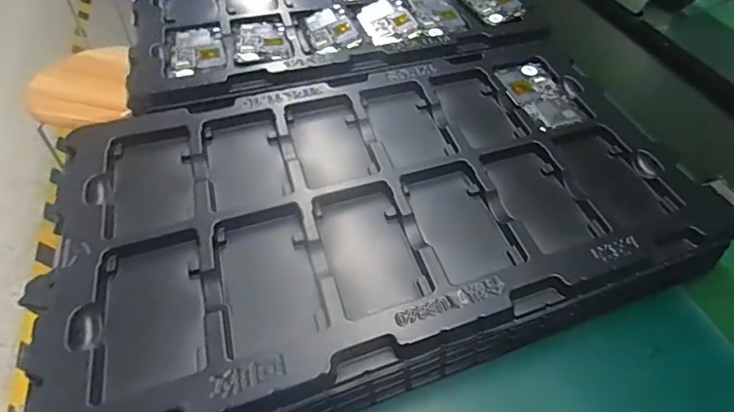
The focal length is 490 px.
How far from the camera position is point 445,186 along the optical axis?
1.563 ft

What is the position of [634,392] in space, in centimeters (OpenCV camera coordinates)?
(22.1, 15.5, 38.5)

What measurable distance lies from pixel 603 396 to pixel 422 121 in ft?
1.07

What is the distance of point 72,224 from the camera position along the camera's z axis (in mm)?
449

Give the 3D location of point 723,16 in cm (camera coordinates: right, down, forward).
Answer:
(72.4, -38.4, 87.4)

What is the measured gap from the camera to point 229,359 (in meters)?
0.36

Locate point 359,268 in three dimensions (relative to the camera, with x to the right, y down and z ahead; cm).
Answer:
(-0.4, 5.8, 46.7)

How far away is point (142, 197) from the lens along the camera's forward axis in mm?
490

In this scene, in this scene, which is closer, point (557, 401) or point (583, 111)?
point (557, 401)

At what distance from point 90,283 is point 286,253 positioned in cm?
14.3

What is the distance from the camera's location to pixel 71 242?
440 millimetres

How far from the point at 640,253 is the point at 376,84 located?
0.33 metres

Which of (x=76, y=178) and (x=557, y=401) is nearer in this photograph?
(x=557, y=401)

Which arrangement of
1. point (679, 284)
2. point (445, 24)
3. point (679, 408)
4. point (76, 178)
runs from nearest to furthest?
point (679, 408)
point (679, 284)
point (76, 178)
point (445, 24)

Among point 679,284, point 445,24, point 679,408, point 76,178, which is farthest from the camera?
point 445,24

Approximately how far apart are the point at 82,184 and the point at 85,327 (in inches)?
5.84

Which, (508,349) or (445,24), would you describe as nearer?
(508,349)

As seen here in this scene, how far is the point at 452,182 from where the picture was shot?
0.48 meters

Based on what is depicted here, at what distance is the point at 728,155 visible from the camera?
0.77 m

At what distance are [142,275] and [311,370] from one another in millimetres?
169

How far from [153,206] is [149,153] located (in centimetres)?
6.0

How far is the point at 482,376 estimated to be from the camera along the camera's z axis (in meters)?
0.41

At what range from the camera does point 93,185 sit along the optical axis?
48.2cm
